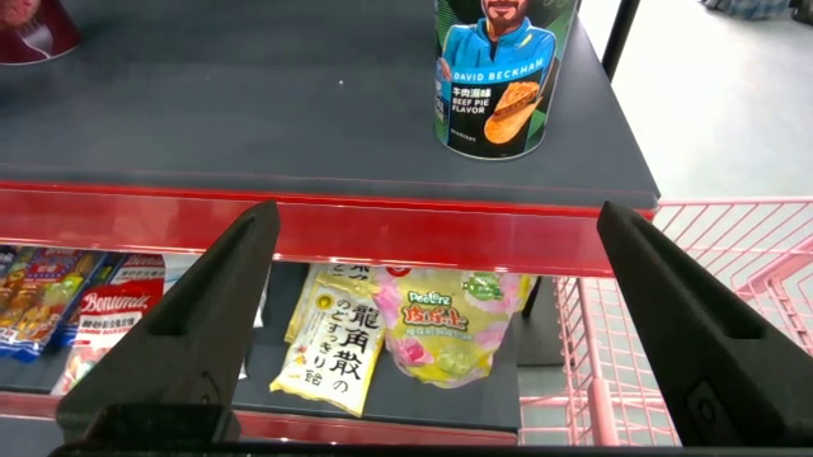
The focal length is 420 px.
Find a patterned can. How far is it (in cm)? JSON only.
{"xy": [501, 36], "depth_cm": 18.5}
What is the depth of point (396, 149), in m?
0.24
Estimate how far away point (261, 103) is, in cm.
28.5
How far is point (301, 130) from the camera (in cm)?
26.0
